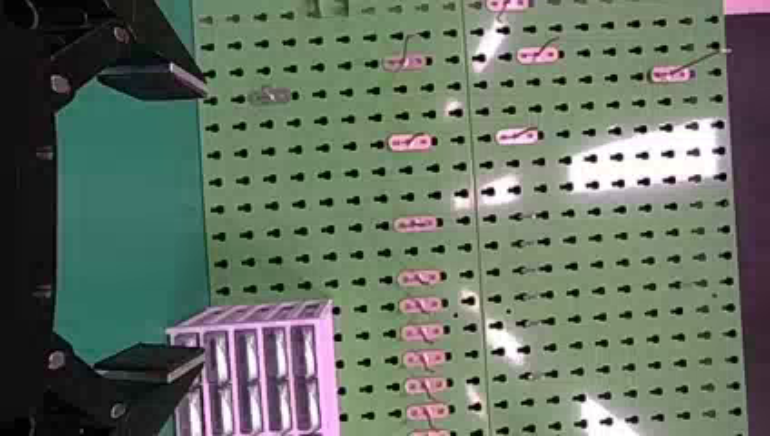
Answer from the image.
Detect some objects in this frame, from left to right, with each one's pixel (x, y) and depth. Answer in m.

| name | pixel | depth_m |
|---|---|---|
| pink pegboard hook | [407, 224] | 0.718 |
| pink pegboard hook | [411, 277] | 0.718 |
| pink pegboard hook | [411, 142] | 0.717 |
| pink pegboard hook | [413, 386] | 0.719 |
| pink pegboard hook | [425, 304] | 0.719 |
| pink pegboard hook | [429, 333] | 0.720 |
| pink pegboard hook | [429, 358] | 0.719 |
| pink pegboard hook | [434, 411] | 0.720 |
| green pegboard | [505, 222] | 0.723 |
| pink pegboard hook | [525, 135] | 0.723 |
| pink pegboard hook | [545, 53] | 0.724 |
| pink pegboard hook | [672, 73] | 0.726 |

